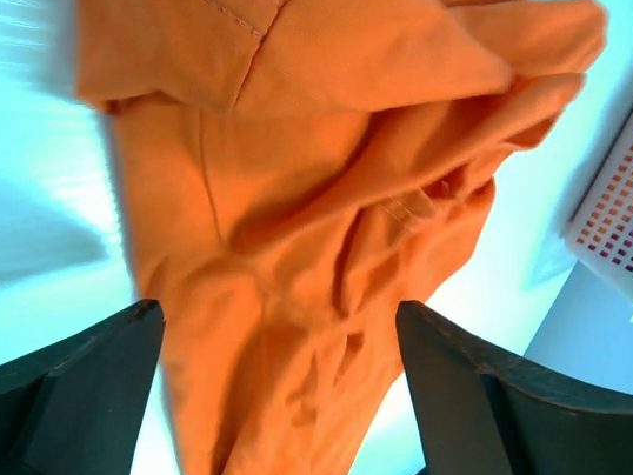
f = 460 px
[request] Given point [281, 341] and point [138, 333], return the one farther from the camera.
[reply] point [281, 341]
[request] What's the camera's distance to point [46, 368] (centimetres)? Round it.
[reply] 8 centimetres
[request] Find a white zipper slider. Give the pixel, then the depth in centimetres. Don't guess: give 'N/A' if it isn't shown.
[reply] N/A
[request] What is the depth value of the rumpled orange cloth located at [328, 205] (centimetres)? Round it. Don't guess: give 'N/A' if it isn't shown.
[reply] 17 centimetres
